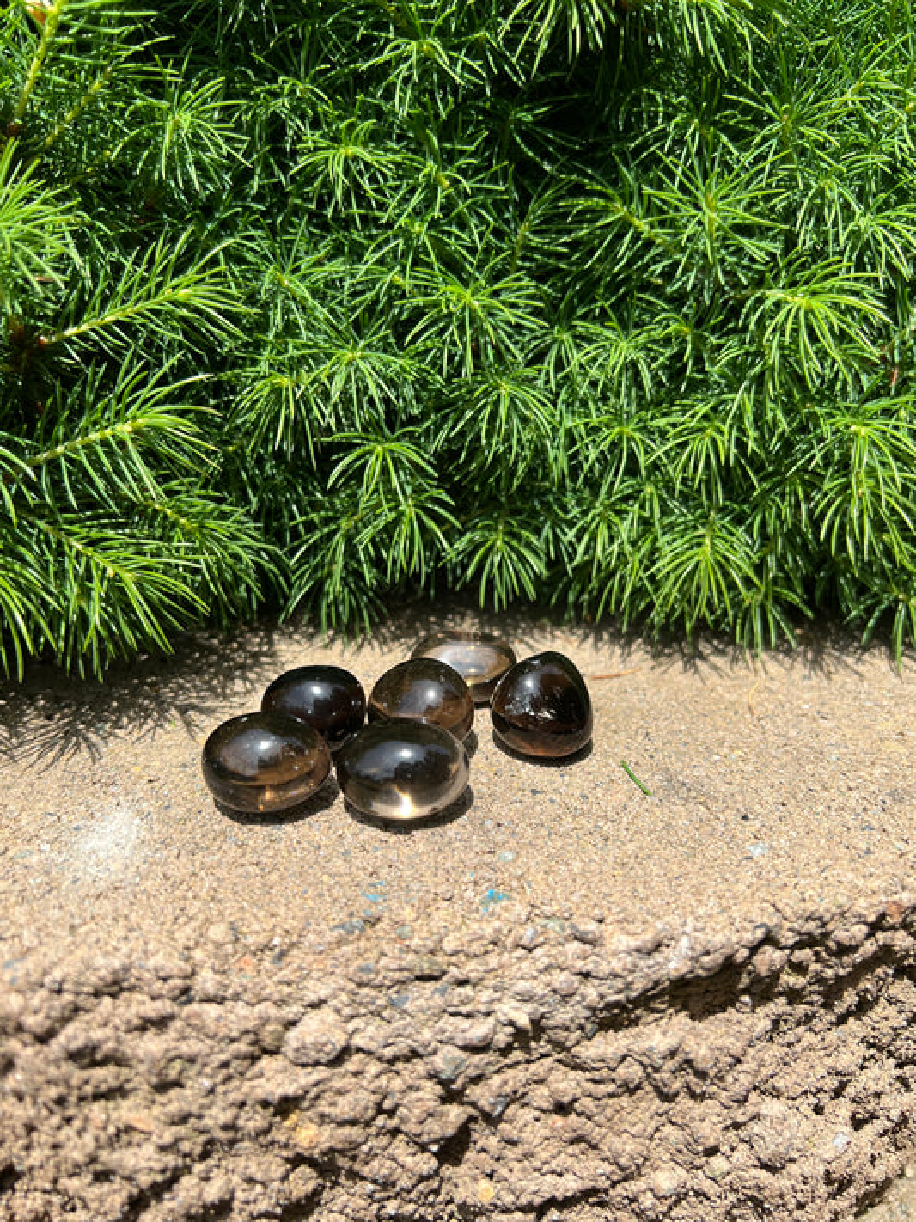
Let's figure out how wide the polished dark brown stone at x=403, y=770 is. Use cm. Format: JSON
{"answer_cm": 2.5}

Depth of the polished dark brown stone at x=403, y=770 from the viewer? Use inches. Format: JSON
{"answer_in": 11.9}

